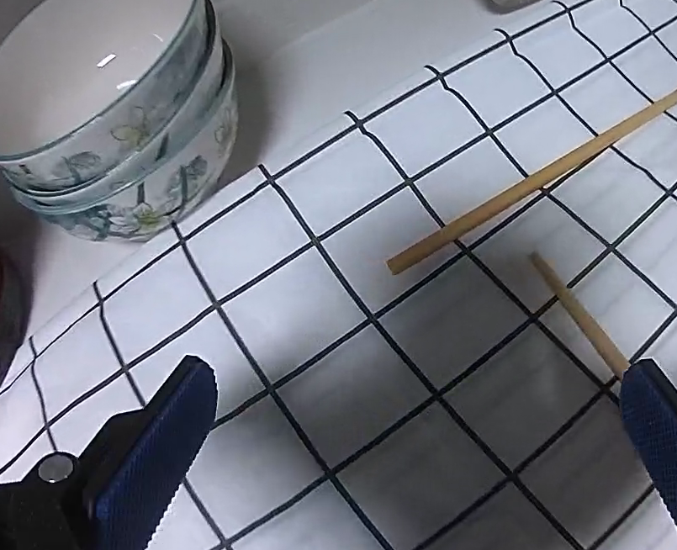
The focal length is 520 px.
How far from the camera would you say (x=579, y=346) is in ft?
0.581

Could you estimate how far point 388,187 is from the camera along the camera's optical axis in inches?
8.53

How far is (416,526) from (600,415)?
2.97 inches

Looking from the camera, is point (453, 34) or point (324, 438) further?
point (453, 34)

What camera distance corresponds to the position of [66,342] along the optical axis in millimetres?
206

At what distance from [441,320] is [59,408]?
0.541ft

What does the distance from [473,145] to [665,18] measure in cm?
17.8

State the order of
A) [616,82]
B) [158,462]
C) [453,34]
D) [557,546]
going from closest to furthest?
[158,462] < [557,546] < [616,82] < [453,34]

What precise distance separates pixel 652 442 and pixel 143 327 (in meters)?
0.184

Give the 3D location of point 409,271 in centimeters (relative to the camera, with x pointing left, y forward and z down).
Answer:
(-2.8, 20.5, -0.1)

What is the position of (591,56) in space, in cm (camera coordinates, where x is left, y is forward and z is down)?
(-13.7, 24.0, -11.9)

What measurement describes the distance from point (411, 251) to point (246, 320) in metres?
0.071

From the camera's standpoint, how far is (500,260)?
0.659ft

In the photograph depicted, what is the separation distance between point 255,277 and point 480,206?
9.8 centimetres

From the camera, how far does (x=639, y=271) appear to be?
0.610 feet

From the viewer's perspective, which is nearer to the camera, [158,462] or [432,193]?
[158,462]

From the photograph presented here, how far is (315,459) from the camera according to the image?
0.176 m

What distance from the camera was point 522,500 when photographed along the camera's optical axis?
15.5 cm

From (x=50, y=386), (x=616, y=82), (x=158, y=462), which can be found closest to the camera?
(x=158, y=462)

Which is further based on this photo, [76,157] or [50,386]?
[50,386]

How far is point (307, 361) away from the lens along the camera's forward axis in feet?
0.634

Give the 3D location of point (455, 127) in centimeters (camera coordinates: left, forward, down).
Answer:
(-5.3, 22.6, -6.8)

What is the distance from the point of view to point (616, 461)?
15.4cm
